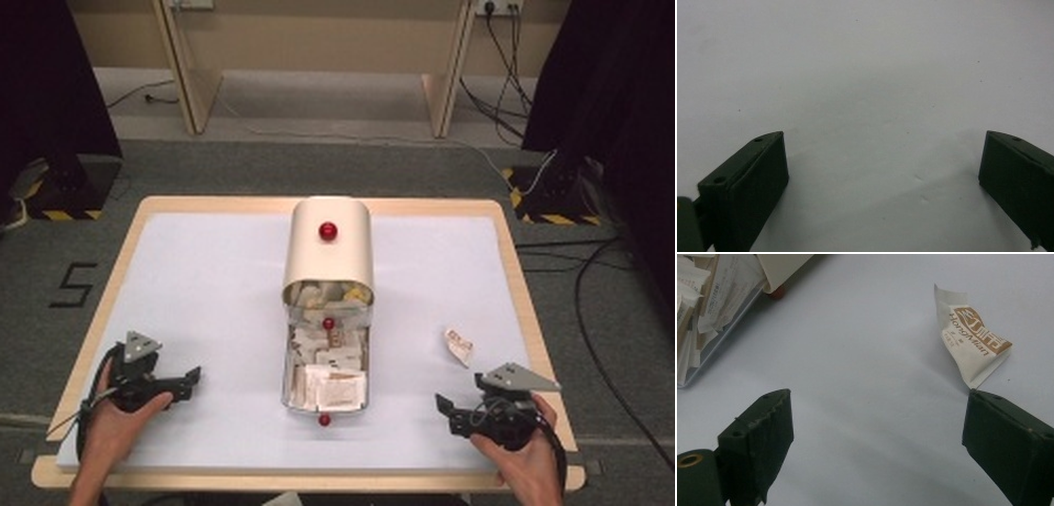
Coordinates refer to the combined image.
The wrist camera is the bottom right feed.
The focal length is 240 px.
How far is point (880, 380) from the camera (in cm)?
15.4
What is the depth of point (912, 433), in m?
0.133
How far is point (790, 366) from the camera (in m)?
0.168
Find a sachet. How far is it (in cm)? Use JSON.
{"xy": [972, 344], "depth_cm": 14.6}
